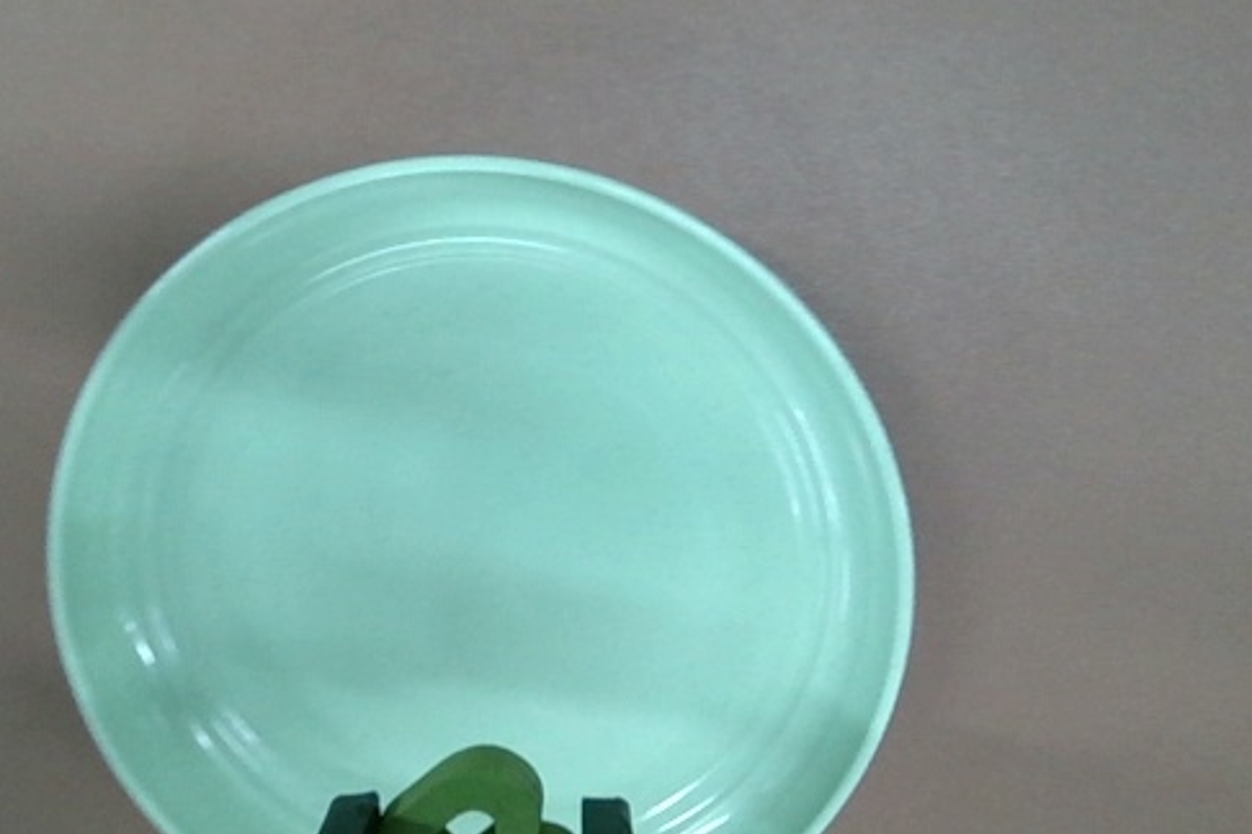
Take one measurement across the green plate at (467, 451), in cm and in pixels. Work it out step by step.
Actual span ≈ 19.2 cm
Edges: (50, 519), (907, 537)
Span in pixels = √((907 − 50)² + (537 − 519)²) = 857 px
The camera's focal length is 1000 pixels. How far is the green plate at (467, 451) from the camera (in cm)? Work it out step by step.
Depth = focal length × actual span / span in pixels = 1000 × 19.2 / 857 = 22.4 cm
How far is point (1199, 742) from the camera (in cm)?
24.9
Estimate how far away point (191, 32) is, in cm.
22.3
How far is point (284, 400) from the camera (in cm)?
23.9
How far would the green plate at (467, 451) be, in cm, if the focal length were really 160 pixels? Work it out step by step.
Depth = focal length × actual span / span in pixels = 160 × 19.2 / 857 = 3.6 cm
